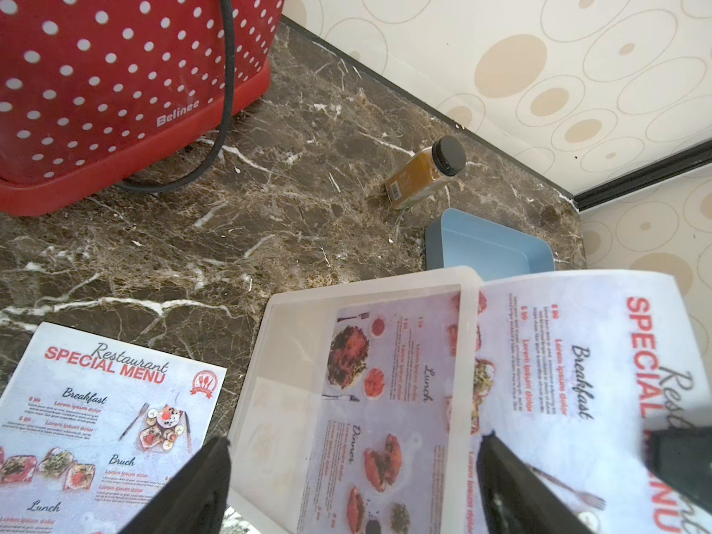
The side of the image the red polka-dot toaster must move toward to reach the small bottle is the right.
The depth of the small bottle relative to the red polka-dot toaster, from the camera's perspective: farther.
